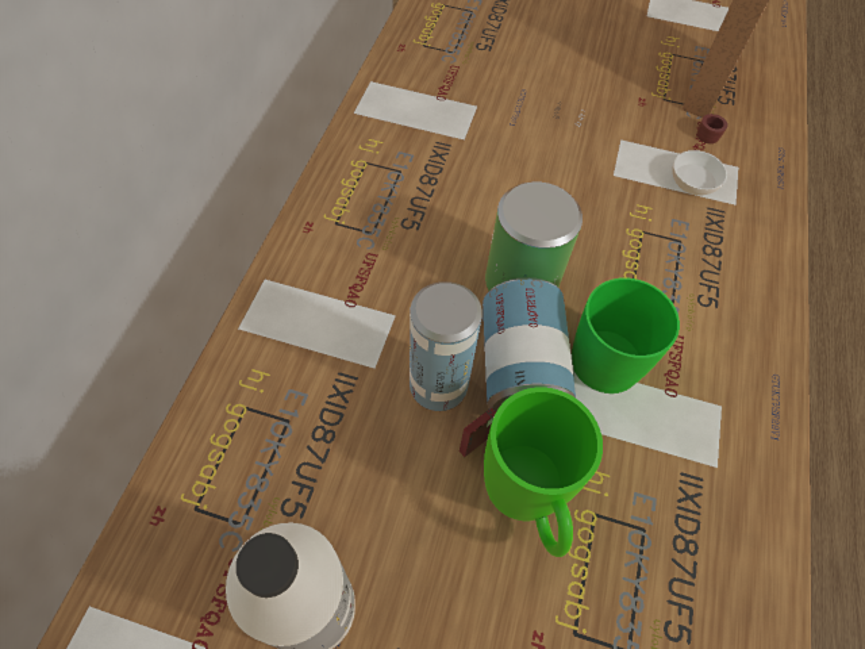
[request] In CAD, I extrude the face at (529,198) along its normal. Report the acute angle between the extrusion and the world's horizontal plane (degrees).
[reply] 90°
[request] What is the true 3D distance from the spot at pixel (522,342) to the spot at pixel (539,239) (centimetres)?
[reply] 8.8 centimeters
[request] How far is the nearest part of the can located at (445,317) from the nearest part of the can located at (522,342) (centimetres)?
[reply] 1.3 centimeters
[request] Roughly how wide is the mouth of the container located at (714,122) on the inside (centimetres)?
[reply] 2.1 centimeters
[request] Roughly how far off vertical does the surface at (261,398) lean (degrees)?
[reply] 90°
